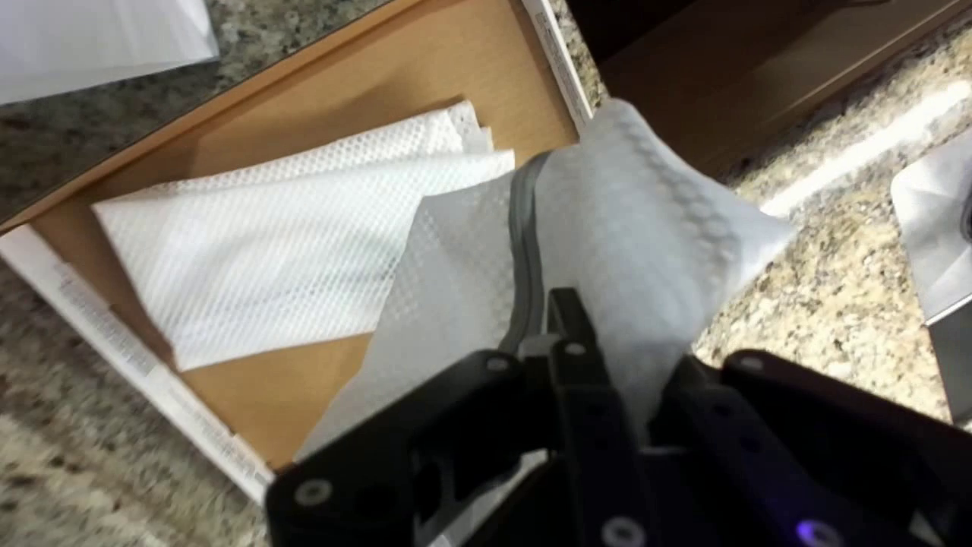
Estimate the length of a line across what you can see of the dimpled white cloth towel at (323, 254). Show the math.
Real size ≈ 14.7 cm
Edges: (296, 154), (345, 335)
Apparent size = √((345 − 296)² + (335 − 154)²) = 188 px
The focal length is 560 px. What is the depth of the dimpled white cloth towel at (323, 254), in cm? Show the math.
Depth = focal length × real size ÷ apparent size = 560 × 14.7 ÷ 188 = 43.8 cm
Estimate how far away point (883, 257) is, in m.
0.577
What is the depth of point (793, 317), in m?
0.587
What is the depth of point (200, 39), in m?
0.349
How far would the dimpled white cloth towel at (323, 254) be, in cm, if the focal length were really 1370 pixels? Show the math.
Depth = focal length × real size ÷ apparent size = 1370 × 14.7 ÷ 188 = 107.1 cm
